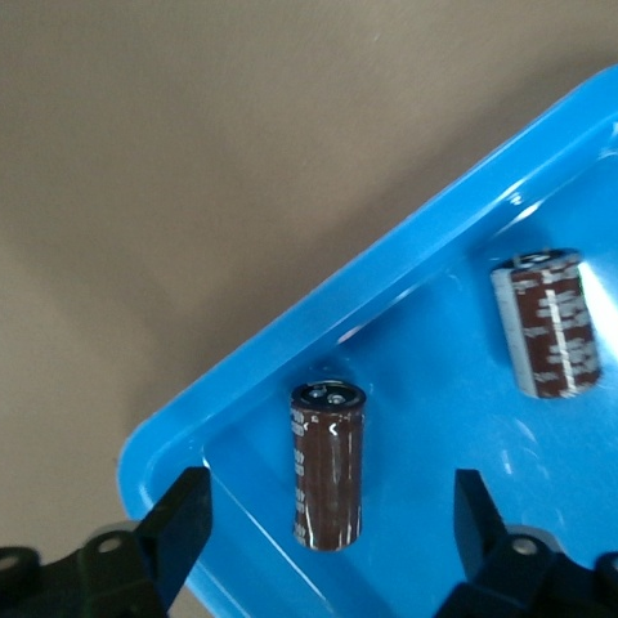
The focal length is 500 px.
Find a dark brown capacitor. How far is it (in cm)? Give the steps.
Position in the image: (326, 408)
Edges: (328, 380), (328, 550)
Size in pixels = 550 - 380 = 170 px
True size ≈ 6.6 cm
Depth = focal length × true size / size in pixels = 500 × 6.6 / 170 = 19.4 cm
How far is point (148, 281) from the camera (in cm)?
21.0
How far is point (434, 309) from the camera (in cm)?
19.4
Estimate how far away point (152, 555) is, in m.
0.115
